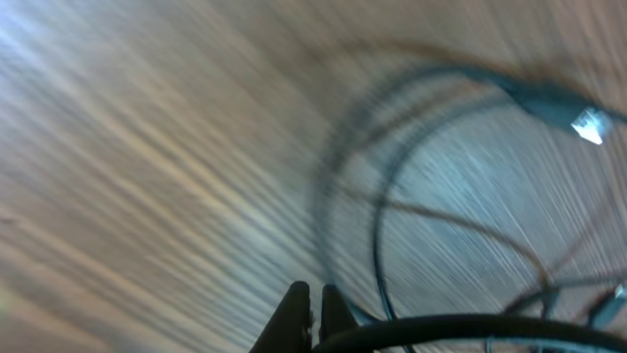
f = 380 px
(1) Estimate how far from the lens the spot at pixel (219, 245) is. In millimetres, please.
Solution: 173 mm
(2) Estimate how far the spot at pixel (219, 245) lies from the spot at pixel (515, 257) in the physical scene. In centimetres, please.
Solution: 15.6 cm
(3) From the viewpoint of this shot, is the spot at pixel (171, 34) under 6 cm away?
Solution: no
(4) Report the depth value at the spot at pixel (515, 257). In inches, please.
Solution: 8.0 in
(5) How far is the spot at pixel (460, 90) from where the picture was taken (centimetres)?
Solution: 14.0 cm
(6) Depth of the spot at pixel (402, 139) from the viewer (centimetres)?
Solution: 15.0 cm
